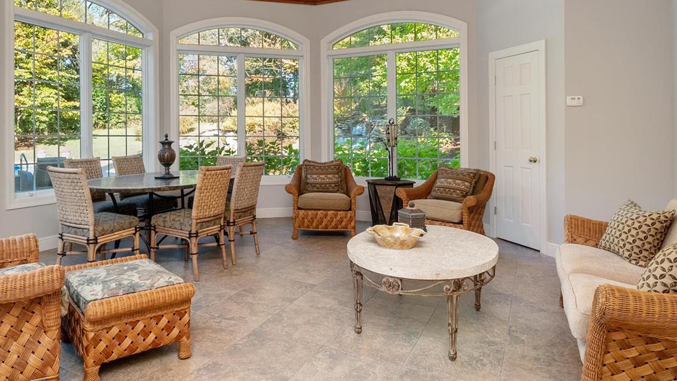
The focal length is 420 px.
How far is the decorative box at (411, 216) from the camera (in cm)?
304.1
